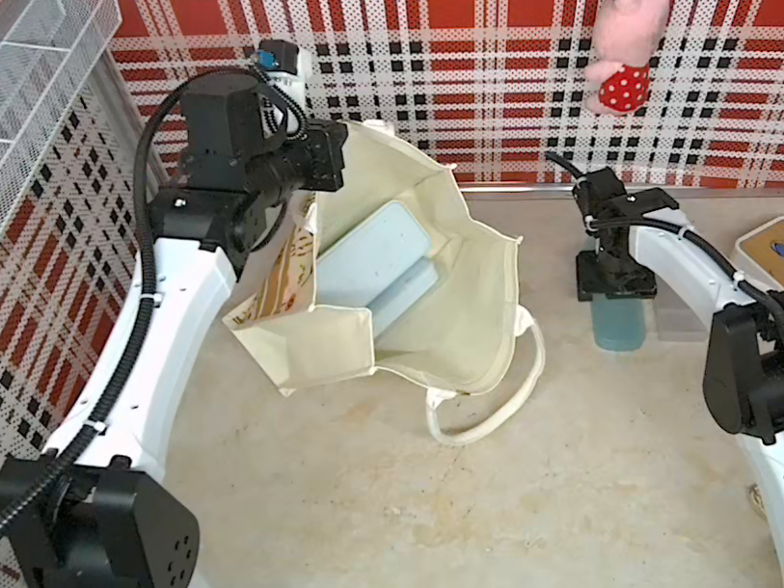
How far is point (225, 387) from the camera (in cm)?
99.8
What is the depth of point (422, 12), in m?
1.02
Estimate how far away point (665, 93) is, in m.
1.15
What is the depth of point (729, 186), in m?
1.27
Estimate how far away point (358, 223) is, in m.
0.99
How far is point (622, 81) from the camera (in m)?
1.00
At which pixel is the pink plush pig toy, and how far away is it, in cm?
(618, 78), 99.7 cm
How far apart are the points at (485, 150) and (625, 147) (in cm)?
24.6
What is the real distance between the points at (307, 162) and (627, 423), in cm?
55.9
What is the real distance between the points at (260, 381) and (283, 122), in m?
0.42
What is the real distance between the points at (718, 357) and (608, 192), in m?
0.31
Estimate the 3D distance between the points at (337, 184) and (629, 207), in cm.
33.9
